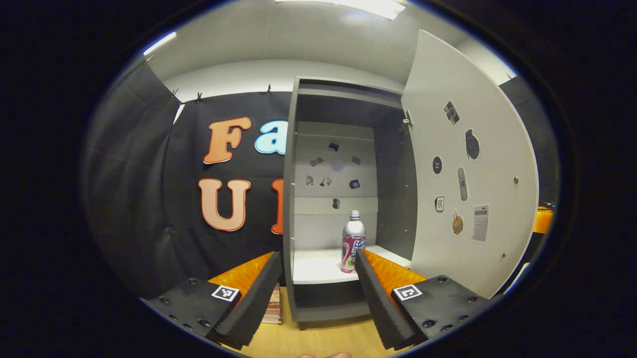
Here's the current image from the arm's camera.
<question>Tell me how far it is between the pale shelf at (x=319, y=266) and the cabinet at (x=349, y=199).</question>
<answer>About 32.0 cm.</answer>
<question>I'd like to know the distance between point (x=385, y=250) and point (x=187, y=236).</question>
<answer>About 102.8 cm.</answer>
<question>In terms of distance to the camera, which is greater: the cabinet at (x=349, y=199) or point (x=262, y=134)?</question>
<answer>Point (x=262, y=134).</answer>
<question>Any idea how far point (x=197, y=216) is from point (x=262, y=134)?</question>
<answer>About 62.8 cm.</answer>
<question>So which is further, point (x=424, y=177) or point (x=385, y=250)?</question>
<answer>Point (x=385, y=250).</answer>
<question>Need the closer of point (x=421, y=147) and point (x=187, y=236) to the camera.</question>
<answer>Point (x=421, y=147).</answer>
<question>How far does the camera sit from the pale shelf at (x=319, y=266)?</question>
<answer>About 40.0 cm.</answer>
<question>depth of point (x=326, y=175)</question>
<answer>About 63.1 cm.</answer>
